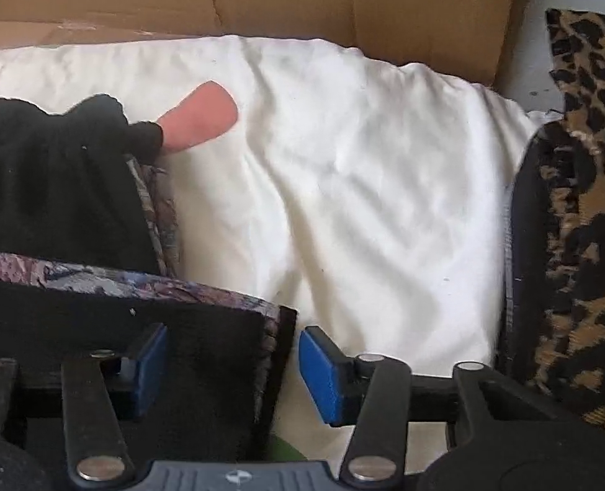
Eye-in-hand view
* **depth gap the point at (263, 31) vs the point at (329, 67):** 5.2 cm.
* **the point at (430, 333) distance from viewpoint:** 20.3 cm.
* **distance camera to the point at (475, 292):** 20.7 cm.
* **the point at (424, 219) depth value:** 23.5 cm.
* **camera range to the point at (116, 171):** 20.9 cm.
* **measured depth of the point at (391, 276):** 22.2 cm.
